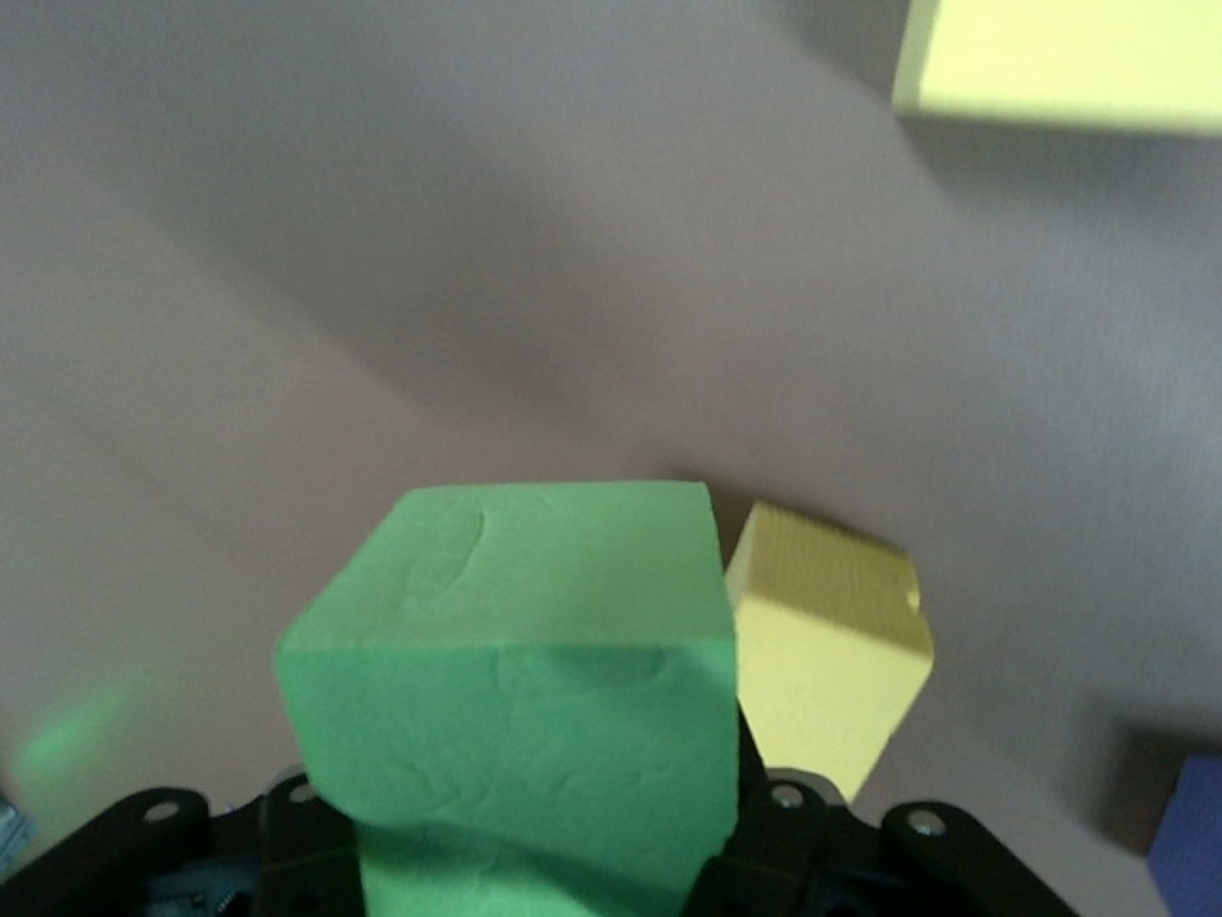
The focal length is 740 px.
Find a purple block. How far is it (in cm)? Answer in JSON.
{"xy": [1186, 854], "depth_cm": 26.8}
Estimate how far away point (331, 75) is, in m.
0.240
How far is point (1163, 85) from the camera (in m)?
0.143
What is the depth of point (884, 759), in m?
0.302
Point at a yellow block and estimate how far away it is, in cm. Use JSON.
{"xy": [833, 635], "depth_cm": 21.5}
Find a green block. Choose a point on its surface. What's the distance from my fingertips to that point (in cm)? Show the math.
Where the fingertips would meet: pixel (570, 746), depth ≈ 16.4 cm
Green block: pixel (506, 682), depth ≈ 9.3 cm
Ahead = object depth - fingertip depth = 9.3 - 16.4 = -7.1 cm
Right of the fingertips ≈ -0.4 cm
Down from the fingertips ≈ -3.5 cm
Distance = √(ahead² + right² + down²) = √((-7.1)² + (-0.4)² + (-3.5)²) = 7.9 cm
